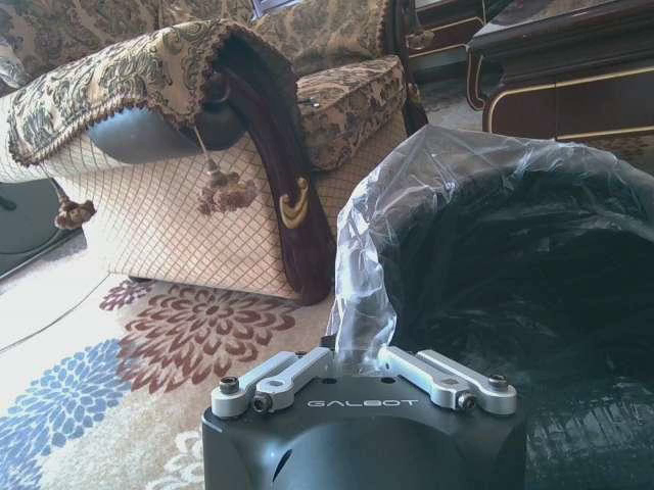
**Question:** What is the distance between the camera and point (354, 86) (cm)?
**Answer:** about 105.3 centimetres

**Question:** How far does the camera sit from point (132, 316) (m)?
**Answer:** about 1.283 metres

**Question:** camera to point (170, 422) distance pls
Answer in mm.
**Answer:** about 857 millimetres

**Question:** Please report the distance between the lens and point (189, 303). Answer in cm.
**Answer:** about 124.4 centimetres

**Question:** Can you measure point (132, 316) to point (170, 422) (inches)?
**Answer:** about 21.2 inches

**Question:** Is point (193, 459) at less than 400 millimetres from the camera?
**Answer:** no

